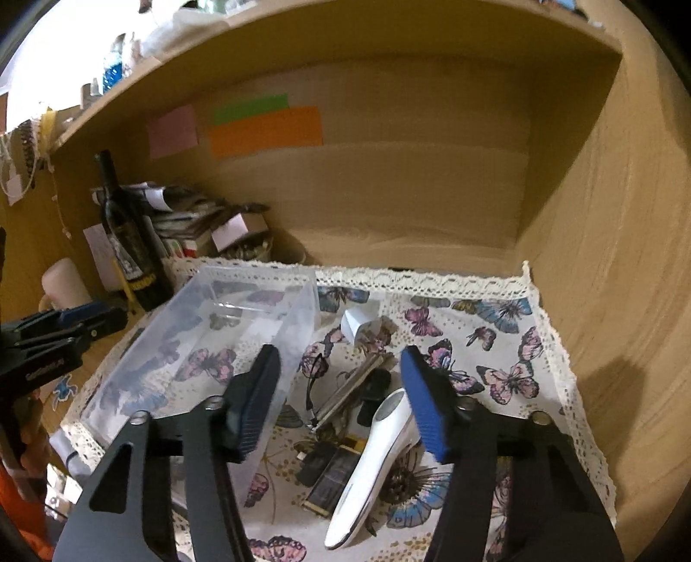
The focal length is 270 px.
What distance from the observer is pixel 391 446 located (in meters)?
0.173

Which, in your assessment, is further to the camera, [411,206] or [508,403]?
[411,206]

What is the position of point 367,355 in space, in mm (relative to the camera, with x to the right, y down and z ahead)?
(32, 78, 294)

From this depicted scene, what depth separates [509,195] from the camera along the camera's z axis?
1.097 ft

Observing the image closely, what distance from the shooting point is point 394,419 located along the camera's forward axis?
18.9cm

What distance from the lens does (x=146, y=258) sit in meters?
0.356

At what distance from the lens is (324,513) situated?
149 millimetres

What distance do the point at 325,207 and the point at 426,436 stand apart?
0.400 metres

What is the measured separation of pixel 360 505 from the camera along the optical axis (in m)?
0.139

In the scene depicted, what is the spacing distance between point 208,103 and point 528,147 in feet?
1.724

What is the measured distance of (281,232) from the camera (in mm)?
469

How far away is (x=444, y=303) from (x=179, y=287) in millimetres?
441

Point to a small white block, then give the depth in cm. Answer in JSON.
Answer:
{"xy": [358, 326], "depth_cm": 28.5}

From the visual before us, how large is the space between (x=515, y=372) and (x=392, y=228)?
285 mm

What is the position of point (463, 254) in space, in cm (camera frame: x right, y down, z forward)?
(20.8, -5.4, 41.2)

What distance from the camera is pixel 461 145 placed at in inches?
12.49

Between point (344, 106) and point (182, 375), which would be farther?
point (344, 106)

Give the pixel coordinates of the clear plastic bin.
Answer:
(203, 346)

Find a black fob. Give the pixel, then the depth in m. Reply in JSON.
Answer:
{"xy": [375, 387], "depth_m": 0.246}

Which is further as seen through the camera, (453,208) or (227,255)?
(227,255)
